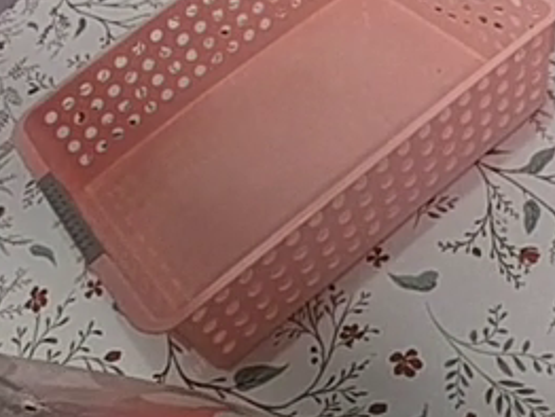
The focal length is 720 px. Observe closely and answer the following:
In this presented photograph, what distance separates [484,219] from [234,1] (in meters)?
0.233

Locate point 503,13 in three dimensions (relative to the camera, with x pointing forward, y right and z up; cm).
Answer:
(42.3, 13.8, 12.3)

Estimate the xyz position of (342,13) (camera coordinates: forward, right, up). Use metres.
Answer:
(0.536, 0.048, 0.149)

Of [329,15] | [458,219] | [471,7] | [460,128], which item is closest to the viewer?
[460,128]

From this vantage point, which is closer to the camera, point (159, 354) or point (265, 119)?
point (159, 354)

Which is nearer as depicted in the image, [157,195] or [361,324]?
[361,324]

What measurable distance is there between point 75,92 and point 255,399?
233 millimetres

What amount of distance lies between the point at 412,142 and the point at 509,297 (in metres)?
0.100

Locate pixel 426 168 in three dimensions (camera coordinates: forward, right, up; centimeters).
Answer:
(39.4, 8.2, 2.3)

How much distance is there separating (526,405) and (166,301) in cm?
21.9

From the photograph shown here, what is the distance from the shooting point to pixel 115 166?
51.4 centimetres

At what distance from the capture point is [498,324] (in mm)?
371

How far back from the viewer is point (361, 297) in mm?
405

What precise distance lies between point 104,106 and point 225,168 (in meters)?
0.094

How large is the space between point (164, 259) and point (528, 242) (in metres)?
0.224

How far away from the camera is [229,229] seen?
0.455m

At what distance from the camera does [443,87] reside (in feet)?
1.539

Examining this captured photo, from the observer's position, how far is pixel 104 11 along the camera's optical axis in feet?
2.087

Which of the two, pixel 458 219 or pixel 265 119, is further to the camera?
pixel 265 119

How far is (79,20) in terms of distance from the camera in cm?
64.4

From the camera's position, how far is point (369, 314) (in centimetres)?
39.7

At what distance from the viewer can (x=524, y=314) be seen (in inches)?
14.59

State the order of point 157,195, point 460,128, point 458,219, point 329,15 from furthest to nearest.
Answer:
point 329,15 > point 157,195 > point 458,219 > point 460,128
